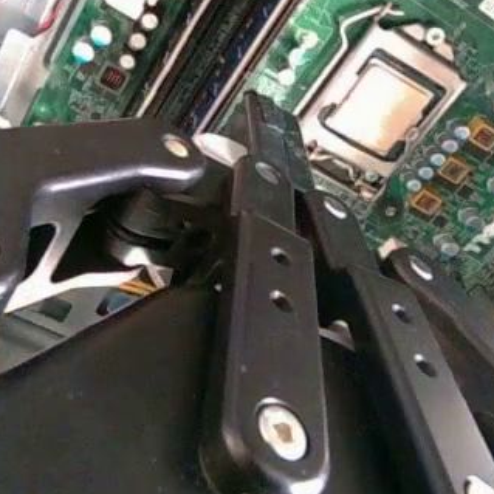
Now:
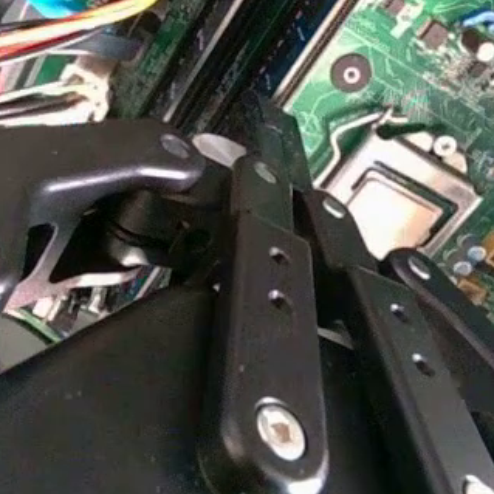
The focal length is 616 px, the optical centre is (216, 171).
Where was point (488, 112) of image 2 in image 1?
[471, 7]
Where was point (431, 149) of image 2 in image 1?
[423, 39]
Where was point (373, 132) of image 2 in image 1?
[376, 23]
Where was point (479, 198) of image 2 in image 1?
[463, 84]
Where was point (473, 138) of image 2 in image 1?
[458, 31]
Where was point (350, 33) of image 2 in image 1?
out of view
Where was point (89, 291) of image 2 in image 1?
hidden
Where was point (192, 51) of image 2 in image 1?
out of view
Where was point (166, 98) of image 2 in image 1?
out of view
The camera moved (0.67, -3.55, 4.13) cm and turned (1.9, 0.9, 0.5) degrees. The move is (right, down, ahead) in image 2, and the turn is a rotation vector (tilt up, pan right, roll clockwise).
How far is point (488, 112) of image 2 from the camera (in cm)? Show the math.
Match in image 1: (471, 7)
Lens distortion: small
With the camera's turn undone = (471, 7) rotated by (-1.9, -0.9, -0.5) degrees = (456, 28)
Shift in y = 28 - 112 = -84 px
Pixels from centre = 28 - 171 = -143 px
Depth = (focal length * move down - pixels from centre * move ahead) / shift = (616 * (-3.55) - (-143) * 4.13) / (-84) = (-2186.8 - (-590.59)) / (-84) = -1596.21 / (-84) = 19.0 cm
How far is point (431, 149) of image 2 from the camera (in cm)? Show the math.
Match in image 1: (423, 39)
Lens distortion: small
With the camera's turn undone = (423, 39) rotated by (-1.9, -0.9, -0.5) degrees = (410, 59)
Shift in y = 59 - 149 = -90 px
Pixels from centre = 59 - 171 = -112 px
Depth = (focal length * move down - pixels from centre * move ahead) / shift = (616 * (-3.55) - (-112) * 4.13) / (-90) = (-2186.8 - (-462.56)) / (-90) = -1724.24 / (-90) = 19.2 cm
